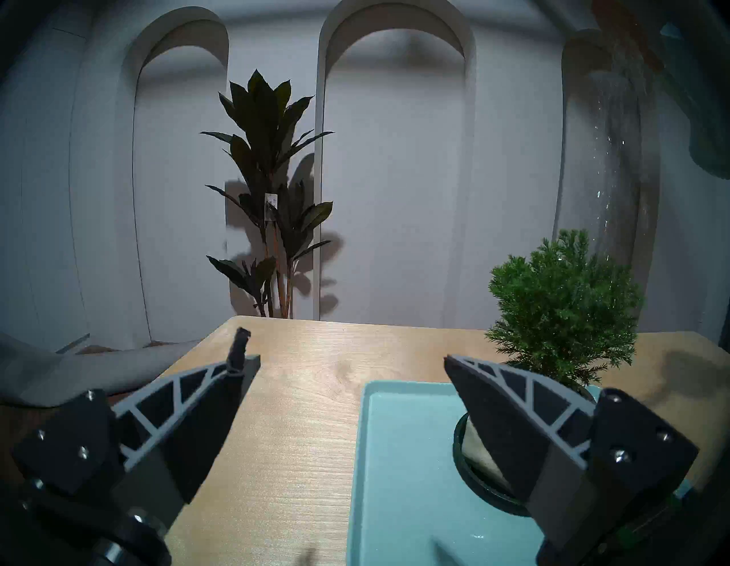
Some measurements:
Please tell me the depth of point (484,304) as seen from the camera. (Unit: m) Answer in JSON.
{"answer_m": 1.52}

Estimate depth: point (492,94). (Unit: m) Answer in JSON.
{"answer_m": 1.26}

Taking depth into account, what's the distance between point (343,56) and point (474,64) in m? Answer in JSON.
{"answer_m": 0.72}

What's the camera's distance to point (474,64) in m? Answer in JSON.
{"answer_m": 1.26}

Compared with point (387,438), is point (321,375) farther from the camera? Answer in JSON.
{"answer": true}

